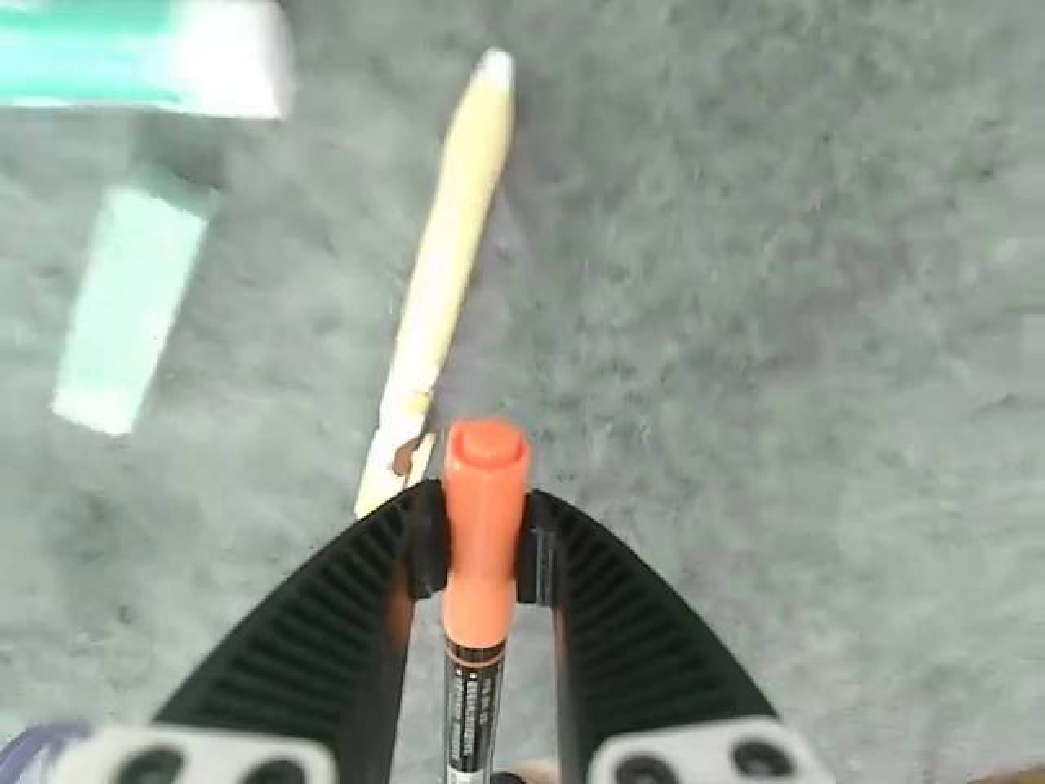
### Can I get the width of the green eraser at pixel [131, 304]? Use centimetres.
2.1

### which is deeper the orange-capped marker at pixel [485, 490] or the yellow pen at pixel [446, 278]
yellow pen

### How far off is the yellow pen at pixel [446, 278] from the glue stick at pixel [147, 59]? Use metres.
0.069

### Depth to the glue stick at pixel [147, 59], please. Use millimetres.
133

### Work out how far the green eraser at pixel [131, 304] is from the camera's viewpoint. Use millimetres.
162

